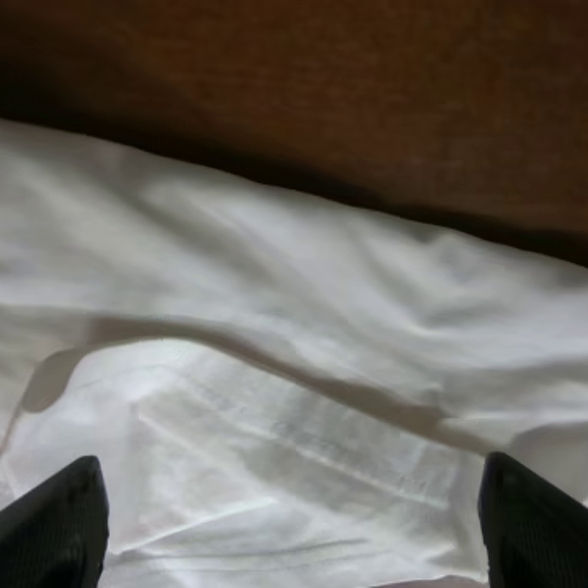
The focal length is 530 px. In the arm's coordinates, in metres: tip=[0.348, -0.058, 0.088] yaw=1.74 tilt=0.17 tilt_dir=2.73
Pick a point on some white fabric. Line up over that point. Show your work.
White fabric: pixel (322, 348)
Going straight down, the gripper lands at: (270, 318)
Offset right in the image ~ 0.018 m
Offset up in the image ~ -0.012 m
Image right, in the arm's axes = (cos(yaw), sin(yaw)) = (cos(1.74), sin(1.74)) = (-0.168, 0.986)
Image up, in the arm's axes = (-sin(yaw), cos(yaw)) = (-0.986, -0.168)
Move = offset right * image right + offset up * image up = 0.018 * (-0.168, 0.986) + (-0.012) * (-0.986, -0.168) = (0.009, 0.020) m
New position = tip + move = (0.348, -0.058) + (0.009, 0.020) = (0.357, -0.038) m
Length of the move = sqrt(0.009**2 + 0.020**2) = 0.022 m
Lined up already (within 0.02 m)? 0.022 >= 0.02, so no
